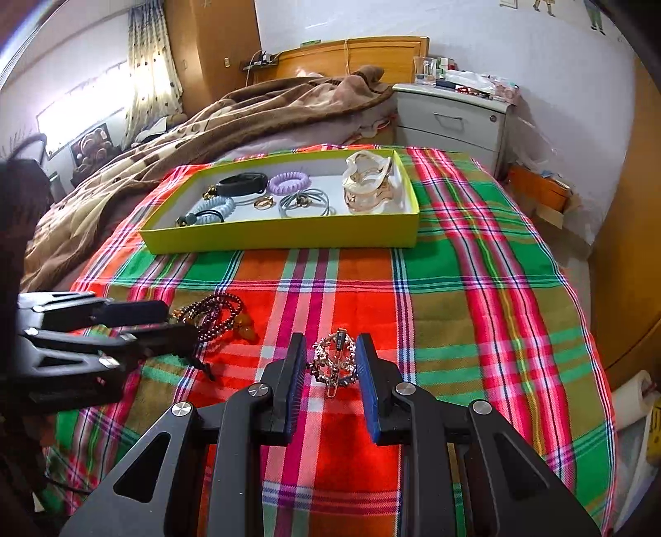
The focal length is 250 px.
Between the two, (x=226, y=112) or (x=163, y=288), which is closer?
(x=163, y=288)

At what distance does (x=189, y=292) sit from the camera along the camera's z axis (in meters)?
0.191

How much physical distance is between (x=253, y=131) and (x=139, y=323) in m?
0.582

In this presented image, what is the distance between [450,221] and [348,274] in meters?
0.121

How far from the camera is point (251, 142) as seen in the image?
55.4cm

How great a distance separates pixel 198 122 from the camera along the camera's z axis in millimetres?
887

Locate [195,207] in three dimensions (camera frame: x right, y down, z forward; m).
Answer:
(-0.176, -0.092, 0.294)

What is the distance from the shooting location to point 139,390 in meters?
0.131

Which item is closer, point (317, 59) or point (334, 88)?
point (334, 88)

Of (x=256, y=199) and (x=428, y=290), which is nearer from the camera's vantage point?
(x=428, y=290)

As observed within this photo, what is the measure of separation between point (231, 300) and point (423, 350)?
0.138 metres

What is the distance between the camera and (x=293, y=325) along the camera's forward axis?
0.535 feet

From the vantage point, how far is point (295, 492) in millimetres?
92

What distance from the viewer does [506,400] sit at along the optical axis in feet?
0.359

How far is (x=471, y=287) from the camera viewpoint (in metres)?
0.167

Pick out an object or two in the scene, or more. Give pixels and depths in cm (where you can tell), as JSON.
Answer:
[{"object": "purple coil tie", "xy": [289, 182]}, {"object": "ornate hair clip", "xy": [334, 359], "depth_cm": 12.6}, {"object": "plaid cloth", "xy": [454, 313], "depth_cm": 15.6}, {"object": "brown blanket", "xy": [248, 120], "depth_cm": 57.7}, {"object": "pale blue coil tie", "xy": [215, 209]}, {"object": "gold ring", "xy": [264, 202]}]

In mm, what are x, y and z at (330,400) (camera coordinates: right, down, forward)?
(1, 67, 128)

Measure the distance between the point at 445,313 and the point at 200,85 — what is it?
2.245 meters
